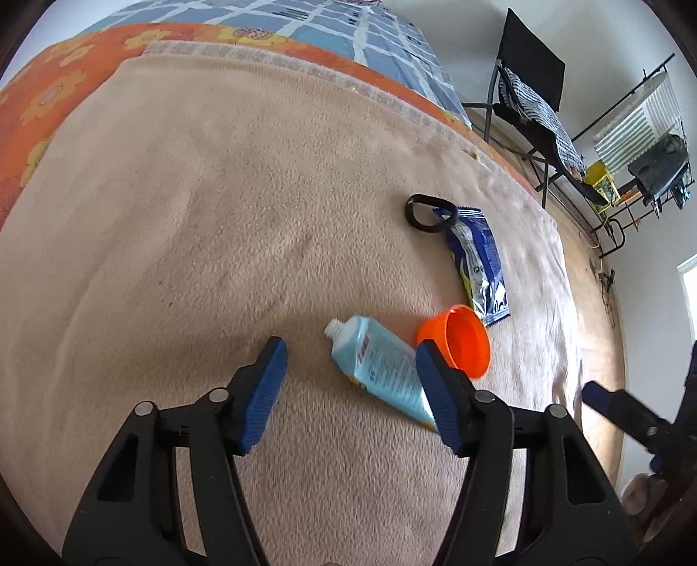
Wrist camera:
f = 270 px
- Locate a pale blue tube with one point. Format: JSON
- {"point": [379, 366]}
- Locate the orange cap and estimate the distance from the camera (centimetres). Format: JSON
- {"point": [462, 340], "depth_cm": 15.7}
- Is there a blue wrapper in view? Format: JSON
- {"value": true}
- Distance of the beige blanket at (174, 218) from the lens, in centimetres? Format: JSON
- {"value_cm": 11.8}
